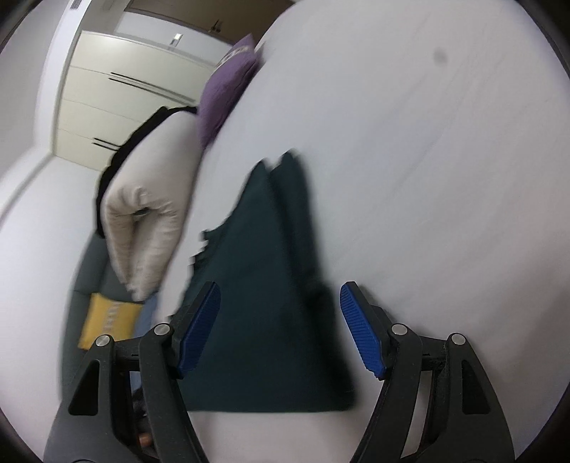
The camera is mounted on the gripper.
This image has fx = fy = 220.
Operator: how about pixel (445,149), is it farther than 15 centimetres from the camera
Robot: No
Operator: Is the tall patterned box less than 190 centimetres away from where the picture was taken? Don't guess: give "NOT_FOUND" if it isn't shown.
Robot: NOT_FOUND
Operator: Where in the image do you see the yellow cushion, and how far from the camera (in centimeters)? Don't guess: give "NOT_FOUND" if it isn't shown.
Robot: (107,320), 92 centimetres
